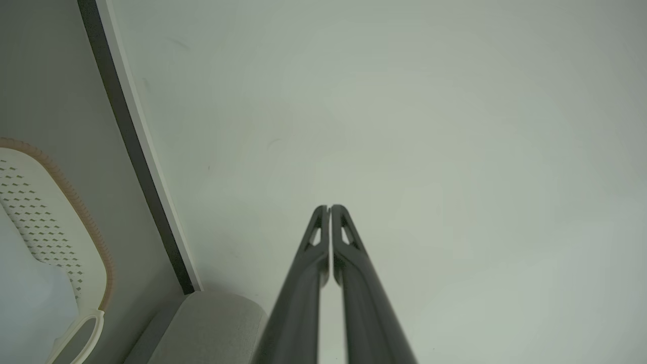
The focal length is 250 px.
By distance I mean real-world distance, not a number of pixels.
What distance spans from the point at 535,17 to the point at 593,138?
0.34 m

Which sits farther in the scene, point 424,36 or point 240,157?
point 240,157

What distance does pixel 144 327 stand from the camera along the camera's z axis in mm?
684

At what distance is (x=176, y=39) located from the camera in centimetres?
51.7

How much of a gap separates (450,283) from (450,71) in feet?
2.17

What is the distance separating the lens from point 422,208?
0.70m

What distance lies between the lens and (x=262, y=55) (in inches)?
20.77

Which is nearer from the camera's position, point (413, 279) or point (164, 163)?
point (164, 163)

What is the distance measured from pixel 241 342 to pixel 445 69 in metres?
0.81

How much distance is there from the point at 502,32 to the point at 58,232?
2.868ft

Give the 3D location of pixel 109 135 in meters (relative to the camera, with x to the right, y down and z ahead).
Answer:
(-0.505, -0.135, 0.570)

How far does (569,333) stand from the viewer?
3.032 ft

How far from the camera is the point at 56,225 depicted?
1.197ft

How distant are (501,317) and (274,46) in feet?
3.74

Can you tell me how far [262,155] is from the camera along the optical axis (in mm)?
640

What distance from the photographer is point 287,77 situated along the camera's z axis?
0.55 m

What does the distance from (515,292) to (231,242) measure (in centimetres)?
96.1

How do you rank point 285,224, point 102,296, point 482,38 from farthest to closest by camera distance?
point 285,224 → point 482,38 → point 102,296

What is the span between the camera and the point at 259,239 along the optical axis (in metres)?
0.78

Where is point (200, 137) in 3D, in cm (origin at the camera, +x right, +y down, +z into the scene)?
(-31.1, -13.8, 62.3)

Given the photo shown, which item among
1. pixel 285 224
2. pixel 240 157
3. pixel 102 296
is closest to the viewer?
pixel 102 296

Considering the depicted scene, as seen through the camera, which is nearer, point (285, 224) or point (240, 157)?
point (240, 157)

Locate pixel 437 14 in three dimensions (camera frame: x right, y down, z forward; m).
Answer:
(0.224, -0.350, 0.481)
